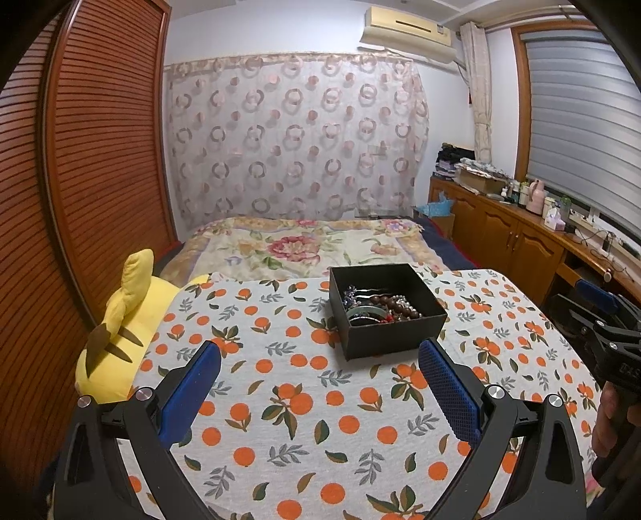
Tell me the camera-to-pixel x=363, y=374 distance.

0.267 metres

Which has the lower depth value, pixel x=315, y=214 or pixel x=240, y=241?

pixel x=240, y=241

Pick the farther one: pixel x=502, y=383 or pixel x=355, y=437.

pixel x=502, y=383

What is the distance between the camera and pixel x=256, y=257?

1.092 metres

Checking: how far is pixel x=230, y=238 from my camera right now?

1.205 metres

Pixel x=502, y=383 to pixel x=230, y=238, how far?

1.243 metres

